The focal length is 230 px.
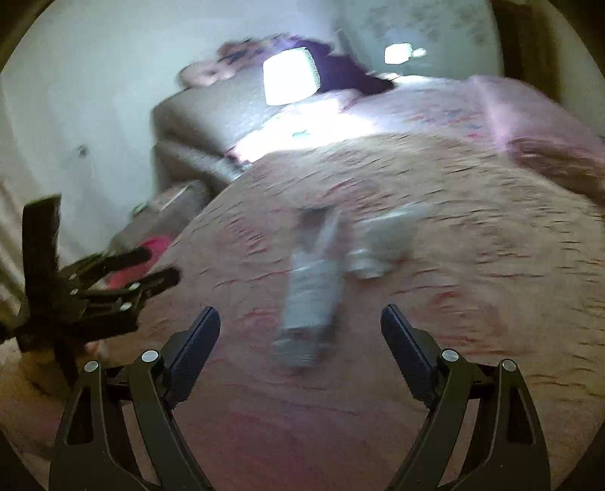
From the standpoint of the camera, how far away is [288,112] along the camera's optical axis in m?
1.11

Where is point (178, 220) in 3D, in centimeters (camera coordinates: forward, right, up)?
(93.4, -54.6, 12.7)

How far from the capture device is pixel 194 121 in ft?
2.98

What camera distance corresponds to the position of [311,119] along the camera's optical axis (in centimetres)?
100.4

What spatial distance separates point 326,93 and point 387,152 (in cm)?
118.2

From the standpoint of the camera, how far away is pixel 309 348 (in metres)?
0.15

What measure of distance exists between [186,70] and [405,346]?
159.4 cm

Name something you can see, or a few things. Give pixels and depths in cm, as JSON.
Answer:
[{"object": "tube", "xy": [307, 295], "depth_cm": 16.3}, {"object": "bottle", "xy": [381, 242], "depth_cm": 17.9}]

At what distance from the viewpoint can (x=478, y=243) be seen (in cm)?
16.7

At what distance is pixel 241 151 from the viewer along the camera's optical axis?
3.077ft

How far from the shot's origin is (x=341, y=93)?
1099mm

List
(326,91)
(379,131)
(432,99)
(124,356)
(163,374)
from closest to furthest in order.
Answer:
(163,374) → (124,356) → (379,131) → (432,99) → (326,91)

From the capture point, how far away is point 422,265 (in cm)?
17.3

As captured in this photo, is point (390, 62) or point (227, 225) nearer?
point (227, 225)

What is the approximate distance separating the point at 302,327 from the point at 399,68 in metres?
3.64

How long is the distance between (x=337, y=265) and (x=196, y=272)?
157mm

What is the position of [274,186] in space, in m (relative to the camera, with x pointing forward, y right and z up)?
(0.319, -0.037, 0.087)

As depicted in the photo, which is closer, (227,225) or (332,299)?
(332,299)
